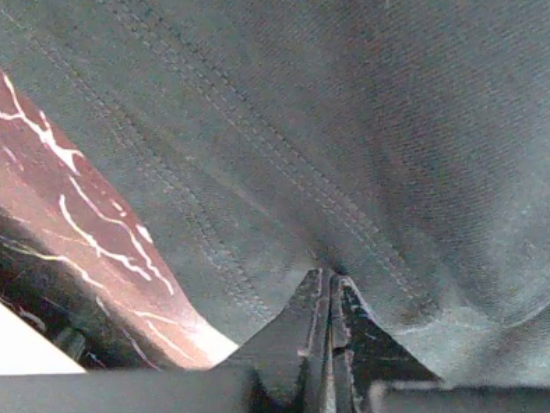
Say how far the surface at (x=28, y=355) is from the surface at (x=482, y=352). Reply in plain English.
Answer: The distance is about 17.9 centimetres.
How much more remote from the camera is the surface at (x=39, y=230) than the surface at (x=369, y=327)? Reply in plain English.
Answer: That's about 9.8 centimetres.
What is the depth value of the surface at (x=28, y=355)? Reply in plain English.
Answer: Depth: 23.1 centimetres.
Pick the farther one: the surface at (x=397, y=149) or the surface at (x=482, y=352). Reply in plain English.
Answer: I think the surface at (x=482, y=352).
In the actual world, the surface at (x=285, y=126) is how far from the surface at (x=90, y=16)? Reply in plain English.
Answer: Straight line: 4.9 centimetres.
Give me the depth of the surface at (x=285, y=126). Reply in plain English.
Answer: That's 12.4 centimetres.
